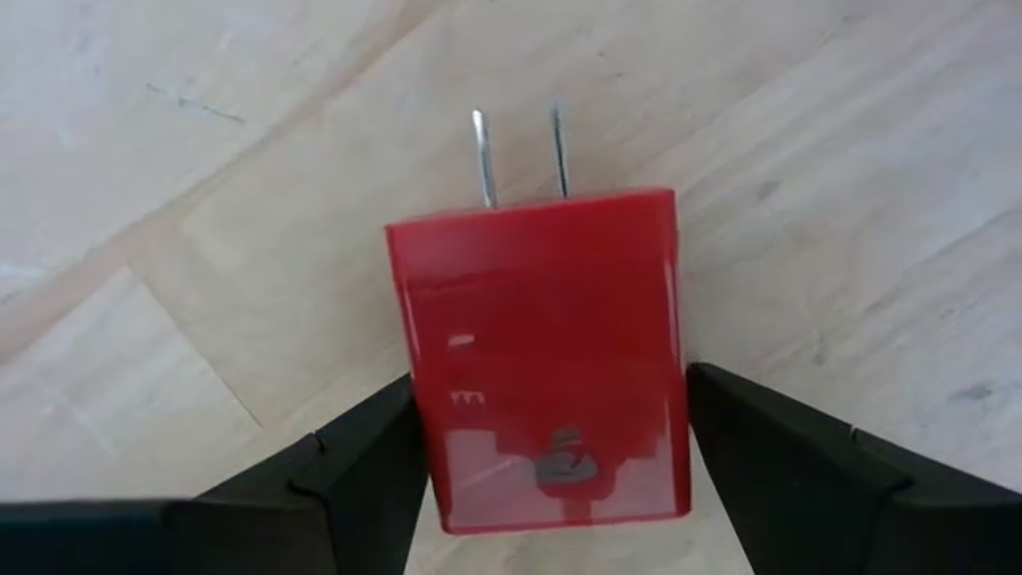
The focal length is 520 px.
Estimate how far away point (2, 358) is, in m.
0.12
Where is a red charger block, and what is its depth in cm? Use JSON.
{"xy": [537, 285], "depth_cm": 8.0}
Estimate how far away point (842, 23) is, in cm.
8.7
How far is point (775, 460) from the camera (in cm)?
7.7
